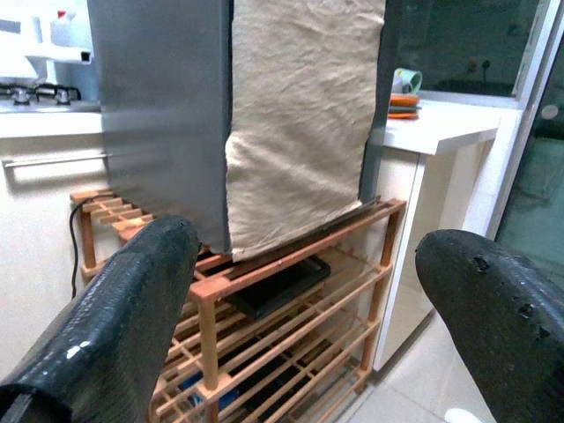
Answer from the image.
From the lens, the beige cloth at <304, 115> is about 50 centimetres away.
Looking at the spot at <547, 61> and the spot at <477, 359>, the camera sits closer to the spot at <477, 359>.
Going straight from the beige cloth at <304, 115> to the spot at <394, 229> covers 46 centimetres.
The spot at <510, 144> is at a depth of 105 centimetres.
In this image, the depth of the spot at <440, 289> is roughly 9 centimetres.
